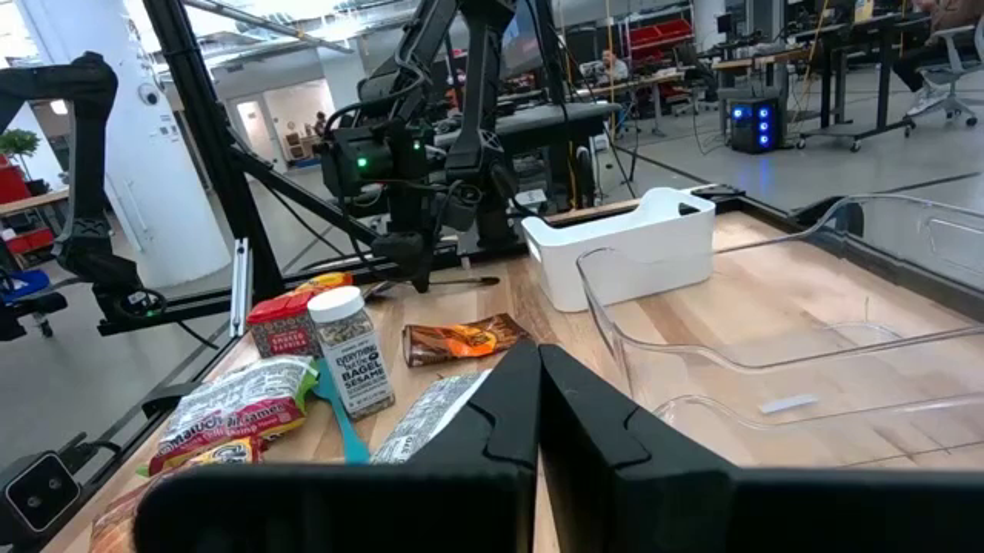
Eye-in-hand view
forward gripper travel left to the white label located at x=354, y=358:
27.6cm
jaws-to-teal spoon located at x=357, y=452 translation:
left 11.7cm, down 20.9cm, forward 22.2cm
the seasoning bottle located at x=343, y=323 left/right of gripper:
left
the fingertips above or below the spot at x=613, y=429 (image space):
above
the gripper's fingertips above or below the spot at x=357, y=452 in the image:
above
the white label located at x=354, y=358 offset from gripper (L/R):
left 12.8cm
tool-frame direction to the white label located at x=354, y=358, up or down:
down
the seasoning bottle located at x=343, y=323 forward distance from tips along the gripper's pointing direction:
27.2cm
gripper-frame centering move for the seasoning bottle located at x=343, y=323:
left 13.3cm, down 12.1cm
